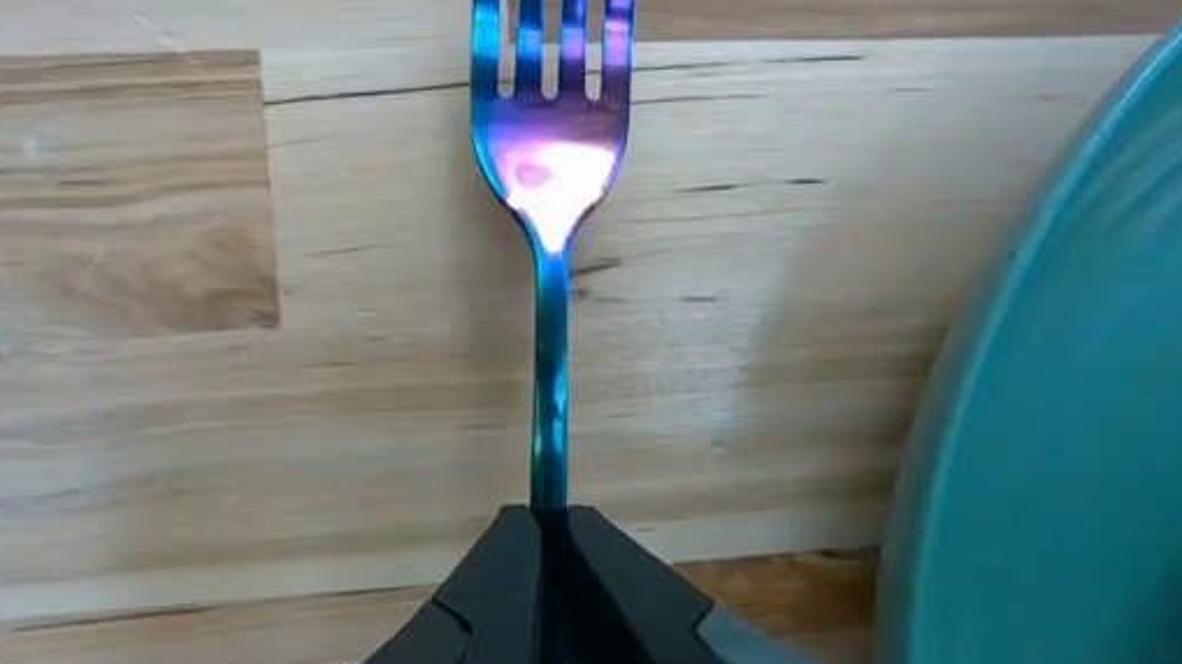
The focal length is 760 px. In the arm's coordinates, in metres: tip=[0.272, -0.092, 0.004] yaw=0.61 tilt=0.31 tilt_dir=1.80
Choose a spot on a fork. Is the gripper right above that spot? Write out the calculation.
Fork: pixel (546, 140)
Where the gripper would land: (531, 510)
Error right in the picture ≈ -0.001 m
Error up in the picture ≈ 0.059 m
Picture right, in the arm's axes = (cos(yaw), sin(yaw)) = (cos(0.61), sin(0.61)) = (0.820, 0.573)
Picture up, in the arm's axes = (-sin(yaw), cos(yaw)) = (-0.573, 0.820)
Move = error right * picture right + error up * picture up = -0.001 * (0.820, 0.573) + 0.059 * (-0.573, 0.820) = (-0.035, 0.048) m
Target = tip + move = (0.272, -0.092) + (-0.035, 0.048) = (0.237, -0.044) m
Length of the move = sqrt((-0.035)^2 + 0.048^2) = 0.059 m
Lined up (within 0.02 m)? 0.059 >= 0.02, so no
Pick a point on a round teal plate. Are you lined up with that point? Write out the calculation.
Round teal plate: pixel (1057, 539)
Where the gripper would land: (531, 510)
Error right in the picture ≈ 0.091 m
Error up in the picture ≈ -0.005 m
Picture right, in the arm's axes = (cos(yaw), sin(yaw)) = (cos(0.61), sin(0.61)) = (0.820, 0.573)
Picture up, in the arm's axes = (-sin(yaw), cos(yaw)) = (-0.573, 0.820)
Move = error right * picture right + error up * picture up = 0.091 * (0.820, 0.573) + (-0.005) * (-0.573, 0.820) = (0.077, 0.048) m
Target = tip + move = (0.272, -0.092) + (0.077, 0.048) = (0.349, -0.044) m
Length of the move = sqrt(0.077^2 + 0.048^2) = 0.091 m
Lined up (within 0.02 m)? 0.091 >= 0.02, so no
